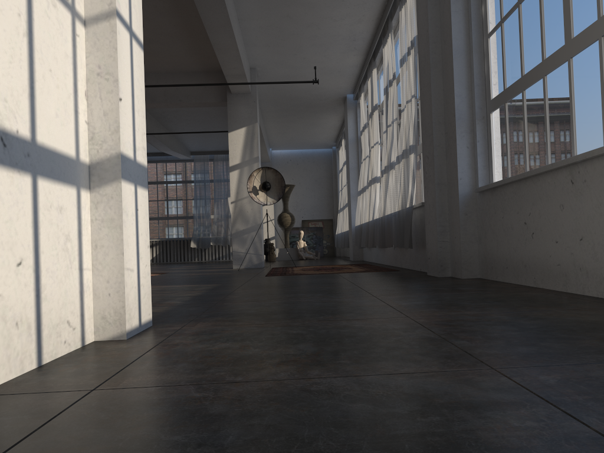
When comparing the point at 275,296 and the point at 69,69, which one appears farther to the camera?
the point at 275,296

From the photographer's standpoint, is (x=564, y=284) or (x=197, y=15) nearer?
(x=564, y=284)

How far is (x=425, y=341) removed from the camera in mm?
1910

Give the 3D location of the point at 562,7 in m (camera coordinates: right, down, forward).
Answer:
(1.64, -1.59, 3.60)

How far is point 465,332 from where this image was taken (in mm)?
2077

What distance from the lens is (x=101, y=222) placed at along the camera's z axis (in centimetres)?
223

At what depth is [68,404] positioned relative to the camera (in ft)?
4.20

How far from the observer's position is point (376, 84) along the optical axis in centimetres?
966

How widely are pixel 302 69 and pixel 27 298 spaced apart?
9.60m

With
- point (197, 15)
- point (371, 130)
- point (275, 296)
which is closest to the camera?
point (275, 296)

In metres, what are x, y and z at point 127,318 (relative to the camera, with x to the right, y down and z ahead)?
(-0.85, 0.34, 2.24)

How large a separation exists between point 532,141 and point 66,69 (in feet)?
11.0

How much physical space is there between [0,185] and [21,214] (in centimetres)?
14

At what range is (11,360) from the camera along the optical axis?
5.16 ft

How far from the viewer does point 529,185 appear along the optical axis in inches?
155

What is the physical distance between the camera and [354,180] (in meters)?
12.6

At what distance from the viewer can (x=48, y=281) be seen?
1.82m

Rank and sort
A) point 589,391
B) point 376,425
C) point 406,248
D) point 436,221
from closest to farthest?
point 376,425, point 589,391, point 436,221, point 406,248

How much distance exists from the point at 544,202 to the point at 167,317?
266cm

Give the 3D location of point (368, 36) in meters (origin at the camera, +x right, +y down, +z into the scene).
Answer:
(0.76, -3.48, 9.05)

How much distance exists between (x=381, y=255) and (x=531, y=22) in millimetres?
6035

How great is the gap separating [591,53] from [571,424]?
9.76 ft
